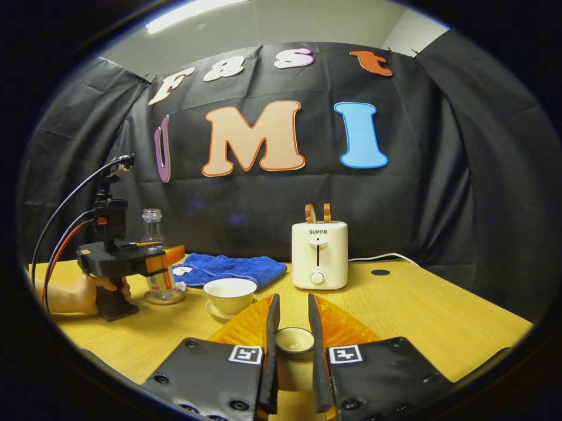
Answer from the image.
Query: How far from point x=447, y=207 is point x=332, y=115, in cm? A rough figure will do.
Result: 57 cm.
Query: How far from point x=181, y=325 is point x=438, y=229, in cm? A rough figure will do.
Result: 78 cm.
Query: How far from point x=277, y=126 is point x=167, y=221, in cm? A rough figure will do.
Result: 65 cm.
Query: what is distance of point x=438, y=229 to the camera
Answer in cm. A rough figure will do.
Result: 48 cm.
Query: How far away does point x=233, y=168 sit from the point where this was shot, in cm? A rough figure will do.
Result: 64 cm.
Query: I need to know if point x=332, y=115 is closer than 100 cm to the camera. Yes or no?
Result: Yes.
